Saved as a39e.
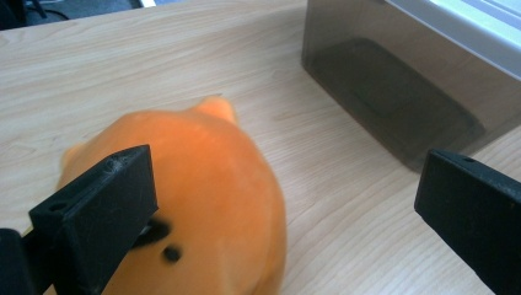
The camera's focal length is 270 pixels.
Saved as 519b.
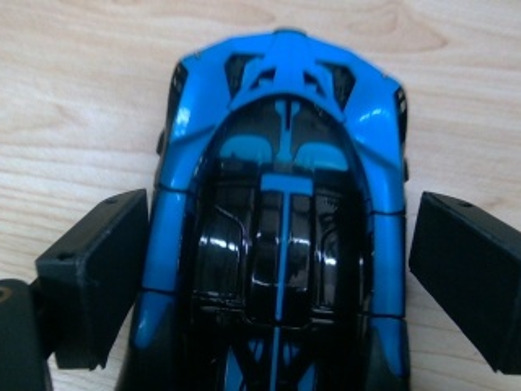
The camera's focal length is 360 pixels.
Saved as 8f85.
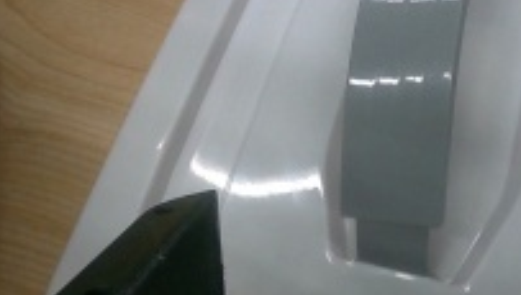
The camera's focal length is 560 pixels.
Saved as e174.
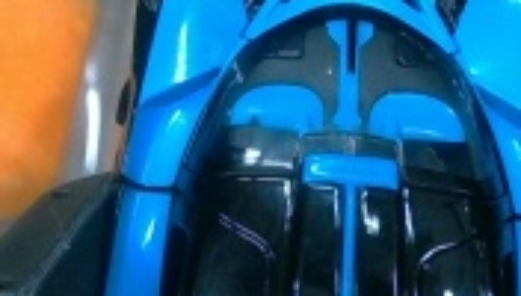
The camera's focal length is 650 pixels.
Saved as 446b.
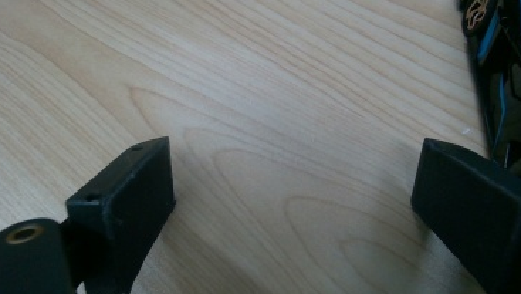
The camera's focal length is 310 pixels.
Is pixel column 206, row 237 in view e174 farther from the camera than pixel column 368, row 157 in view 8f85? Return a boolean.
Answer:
false
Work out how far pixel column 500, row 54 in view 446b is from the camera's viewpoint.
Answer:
11.2 cm
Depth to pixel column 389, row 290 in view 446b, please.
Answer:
9.0 cm
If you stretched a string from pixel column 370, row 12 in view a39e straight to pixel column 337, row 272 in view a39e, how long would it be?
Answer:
20.1 cm
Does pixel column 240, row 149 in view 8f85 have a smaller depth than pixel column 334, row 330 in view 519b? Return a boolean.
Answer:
false
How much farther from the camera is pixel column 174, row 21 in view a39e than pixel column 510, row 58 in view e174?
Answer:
26.6 cm
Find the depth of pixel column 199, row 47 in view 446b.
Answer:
13.3 cm
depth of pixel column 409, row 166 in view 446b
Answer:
10.7 cm
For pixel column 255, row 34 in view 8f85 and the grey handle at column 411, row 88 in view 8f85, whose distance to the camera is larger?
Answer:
pixel column 255, row 34 in view 8f85
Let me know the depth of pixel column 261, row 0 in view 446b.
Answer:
14.6 cm
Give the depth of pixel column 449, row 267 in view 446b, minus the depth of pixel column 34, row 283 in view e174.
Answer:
2.8 cm
